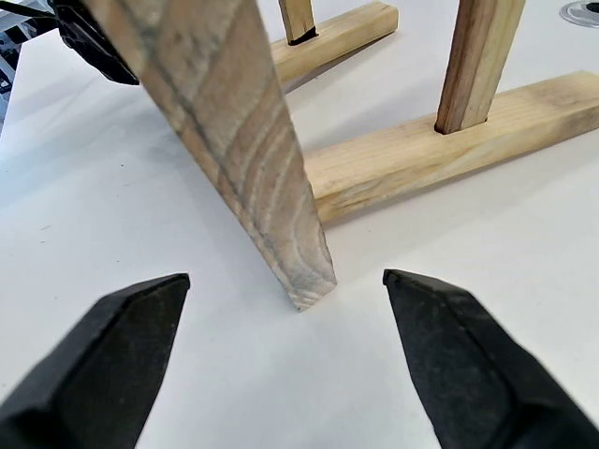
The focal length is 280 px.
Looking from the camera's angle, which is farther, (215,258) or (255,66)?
(215,258)

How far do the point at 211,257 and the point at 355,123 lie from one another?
0.468 feet

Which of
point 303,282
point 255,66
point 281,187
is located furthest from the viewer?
point 303,282

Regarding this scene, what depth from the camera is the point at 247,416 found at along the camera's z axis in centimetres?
11.8

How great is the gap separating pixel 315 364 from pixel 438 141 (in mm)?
131

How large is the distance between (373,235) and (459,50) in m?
0.092

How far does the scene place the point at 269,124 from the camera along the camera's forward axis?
0.077 meters

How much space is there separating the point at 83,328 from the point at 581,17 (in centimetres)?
39.3

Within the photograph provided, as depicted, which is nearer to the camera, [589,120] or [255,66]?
[255,66]

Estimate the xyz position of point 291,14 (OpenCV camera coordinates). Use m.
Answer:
(-0.002, -0.193, 0.233)

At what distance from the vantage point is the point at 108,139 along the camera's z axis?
0.263 meters

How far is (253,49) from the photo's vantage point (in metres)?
0.064

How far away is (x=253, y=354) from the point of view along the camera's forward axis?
0.132 metres

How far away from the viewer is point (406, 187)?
0.155 metres

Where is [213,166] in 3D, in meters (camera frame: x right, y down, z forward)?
(-0.022, -0.022, 0.076)

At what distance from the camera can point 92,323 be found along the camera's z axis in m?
0.062

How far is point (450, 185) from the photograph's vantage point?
0.164m

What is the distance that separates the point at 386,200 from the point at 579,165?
10.7cm

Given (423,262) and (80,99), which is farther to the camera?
(80,99)

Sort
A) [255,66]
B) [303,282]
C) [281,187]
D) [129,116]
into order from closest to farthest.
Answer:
[255,66] → [281,187] → [303,282] → [129,116]

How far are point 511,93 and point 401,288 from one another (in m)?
0.163

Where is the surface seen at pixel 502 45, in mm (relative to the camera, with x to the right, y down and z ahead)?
(92, -91, 125)

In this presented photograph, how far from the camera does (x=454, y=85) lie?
13.8 centimetres
